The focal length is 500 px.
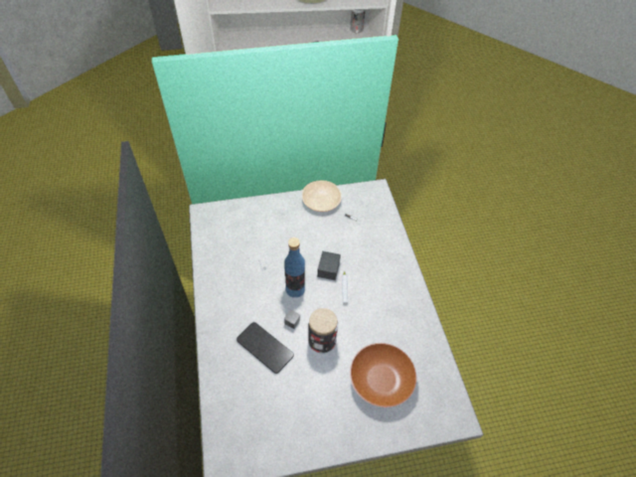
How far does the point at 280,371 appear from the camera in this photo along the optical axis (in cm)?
129.9

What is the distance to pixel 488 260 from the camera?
2445 millimetres

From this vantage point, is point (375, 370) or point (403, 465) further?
point (403, 465)

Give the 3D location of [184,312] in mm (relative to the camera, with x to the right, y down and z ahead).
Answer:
(-528, 292, 1955)

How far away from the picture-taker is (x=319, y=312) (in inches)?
50.12

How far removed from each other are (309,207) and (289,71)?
1.379ft

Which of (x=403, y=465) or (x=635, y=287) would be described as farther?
(x=635, y=287)

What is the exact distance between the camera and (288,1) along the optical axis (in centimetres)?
195.0

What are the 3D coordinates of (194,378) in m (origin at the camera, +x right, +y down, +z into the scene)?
(-0.491, 0.554, 1.966)

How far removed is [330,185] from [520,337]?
3.874 ft

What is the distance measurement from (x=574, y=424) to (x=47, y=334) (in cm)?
223.7

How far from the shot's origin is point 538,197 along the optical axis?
106.62 inches

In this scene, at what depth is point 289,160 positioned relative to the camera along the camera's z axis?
173.4cm

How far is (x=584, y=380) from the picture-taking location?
82.07 inches

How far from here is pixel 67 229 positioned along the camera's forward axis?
251.5 cm

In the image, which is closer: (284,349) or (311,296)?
(284,349)

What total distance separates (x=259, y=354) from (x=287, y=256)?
0.27 metres

